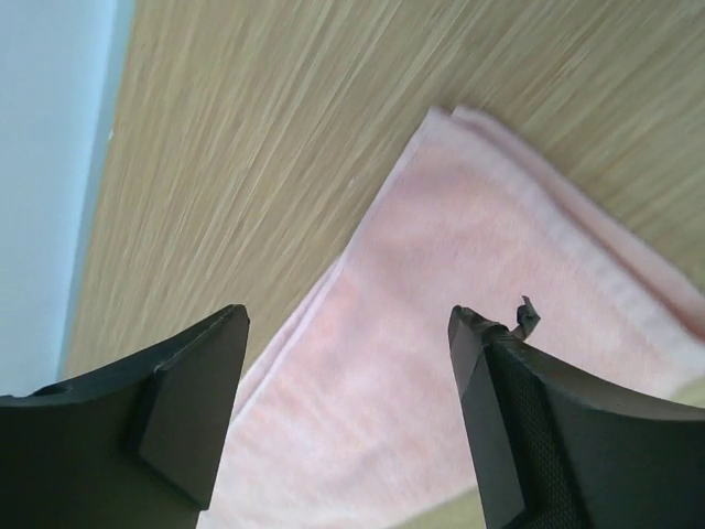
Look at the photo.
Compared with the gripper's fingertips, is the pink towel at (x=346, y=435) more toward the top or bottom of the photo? bottom
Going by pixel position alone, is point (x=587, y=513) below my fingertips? yes
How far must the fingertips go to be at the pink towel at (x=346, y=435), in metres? 0.247 metres
